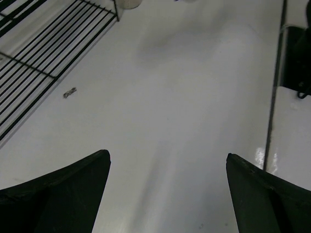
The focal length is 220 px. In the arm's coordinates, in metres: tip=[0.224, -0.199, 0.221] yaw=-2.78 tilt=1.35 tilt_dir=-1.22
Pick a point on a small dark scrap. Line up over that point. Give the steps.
Small dark scrap: pixel (69, 93)
Going straight down, the gripper lands at: (165, 204)
Gap right in the picture ~ -0.187 m
Gap up in the picture ~ 0.198 m
Picture right, in the arm's axes = (cos(yaw), sin(yaw)) = (cos(-2.78), sin(-2.78)) = (-0.935, -0.354)
Picture up, in the arm's axes = (-sin(yaw), cos(yaw)) = (0.354, -0.935)
Move = gap right * picture right + gap up * picture up = -0.187 * (-0.935, -0.354) + 0.198 * (0.354, -0.935) = (0.245, -0.119) m
Target = tip + move = (0.224, -0.199) + (0.245, -0.119) = (0.469, -0.318) m
Length of the move = sqrt(0.245**2 + (-0.119)**2) = 0.272 m
Lined up already (within 0.02 m)? 0.272 >= 0.02, so no
